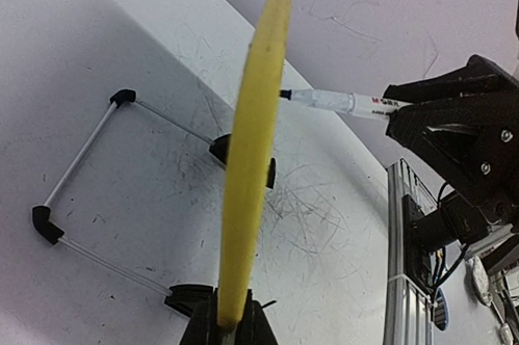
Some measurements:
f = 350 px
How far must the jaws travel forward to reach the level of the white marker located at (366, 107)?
80 mm
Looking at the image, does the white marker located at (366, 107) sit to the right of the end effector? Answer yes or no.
yes
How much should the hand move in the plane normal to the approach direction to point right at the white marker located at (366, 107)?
right by 60 mm and up by 32 mm
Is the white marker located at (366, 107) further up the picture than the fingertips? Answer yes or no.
yes
